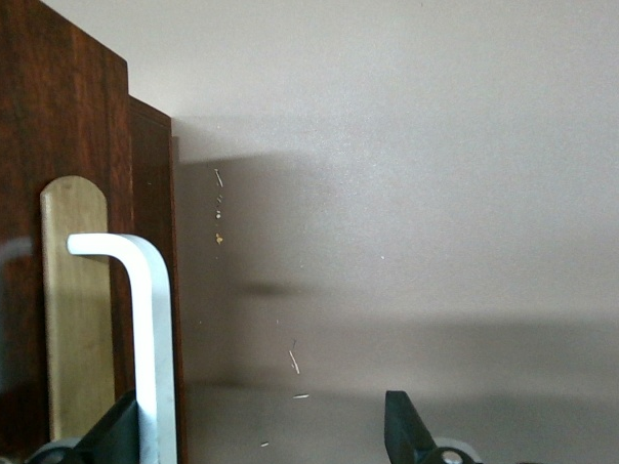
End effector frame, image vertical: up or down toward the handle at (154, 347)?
Up
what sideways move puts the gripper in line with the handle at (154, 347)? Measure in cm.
3.7 centimetres left
